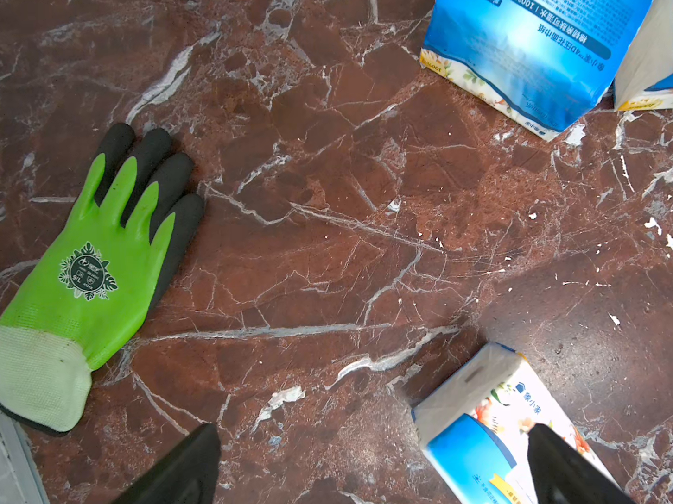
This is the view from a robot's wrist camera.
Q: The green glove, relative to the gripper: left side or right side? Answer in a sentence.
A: Horizontally, the green glove is offset from the gripper to the left.
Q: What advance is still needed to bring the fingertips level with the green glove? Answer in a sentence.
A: The along-axis distance from the fingertips to the green glove works out to 162 mm.
